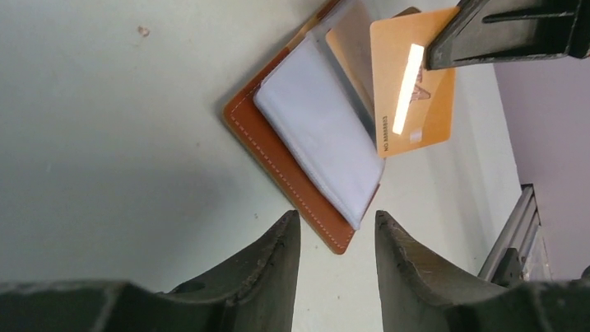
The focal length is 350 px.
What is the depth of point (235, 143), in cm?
16.0
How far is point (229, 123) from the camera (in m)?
0.15
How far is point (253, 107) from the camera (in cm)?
16.3
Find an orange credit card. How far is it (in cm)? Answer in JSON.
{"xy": [412, 90], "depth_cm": 21.2}
